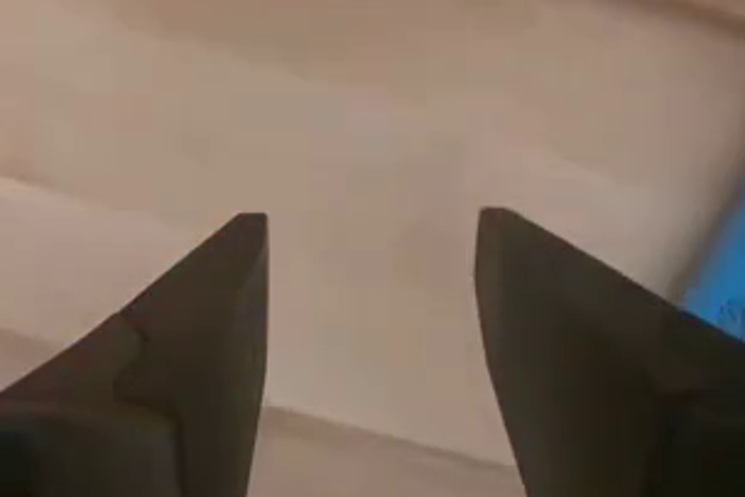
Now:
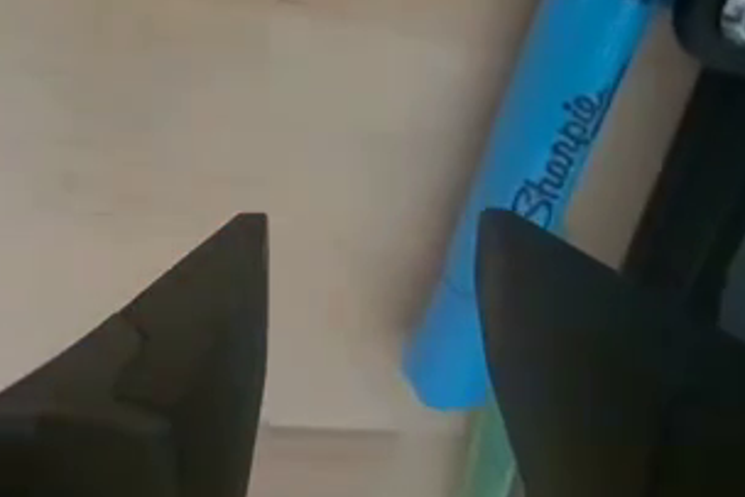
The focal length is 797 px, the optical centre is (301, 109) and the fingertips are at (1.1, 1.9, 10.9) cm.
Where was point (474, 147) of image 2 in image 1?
[684, 271]
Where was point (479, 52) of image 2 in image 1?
[701, 204]
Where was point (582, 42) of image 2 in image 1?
out of view
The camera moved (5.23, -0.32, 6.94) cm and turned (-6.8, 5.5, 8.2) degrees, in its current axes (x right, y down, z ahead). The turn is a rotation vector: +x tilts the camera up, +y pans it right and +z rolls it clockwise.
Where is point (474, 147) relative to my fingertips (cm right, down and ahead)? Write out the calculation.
Same point in image 1: (684, 271)
Lens distortion: small
With the camera's turn undone = (684, 271) rotated by (6.8, -5.5, -8.2) degrees = (601, 122)
Shift in x = 601 - 474 = 127 px
Pixels from centre = 601 - 301 = 300 px
Depth = (focal length × move right - pixels from centre × move ahead) / shift = (797 × 5.23 - 300 × 6.94) / 127 = (4168.31 - 2082) / 127 = 2086.31 / 127 = 16.4 cm
Right of the camera = (x - centre x) × depth / focal length = (474 - 301) × 16.4 / 797 = 3.6 cm
Down from the camera = (y - centre y) × depth / focal length = (147 - 109) × 16.4 / 797 = 0.8 cm
From the fingertips = (right, down, depth) - fingertips = (3.6, 0.8, 16.4) - (1.1, 1.9, 10.9) = (2.5, -1.1, 5.5) cm
Would the fingertips close on that exact spot? no
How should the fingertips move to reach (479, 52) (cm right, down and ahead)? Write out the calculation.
Same point in image 1: (701, 204)
Lens distortion: small
With the camera's turn undone = (701, 204) rotated by (6.8, -5.5, -8.2) degrees = (611, 57)
Shift in x = 611 - 479 = 132 px
Pixels from centre = 611 - 301 = 310 px
Depth = (focal length × move right - pixels from centre × move ahead) / shift = (797 × 5.23 - 310 × 6.94) / 132 = (4168.31 - 2151.4) / 132 = 2016.91 / 132 = 15.3 cm
Right of the camera = (x - centre x) × depth / focal length = (479 - 301) × 15.3 / 797 = 3.4 cm
Down from the camera = (y - centre y) × depth / focal length = (52 - 109) × 15.3 / 797 = -1.1 cm
From the fingertips = (right, down, depth) - fingertips = (3.4, -1.1, 15.3) - (1.1, 1.9, 10.9) = (2.3, -3.0, 4.4) cm
Would the fingertips close on that exact spot? no
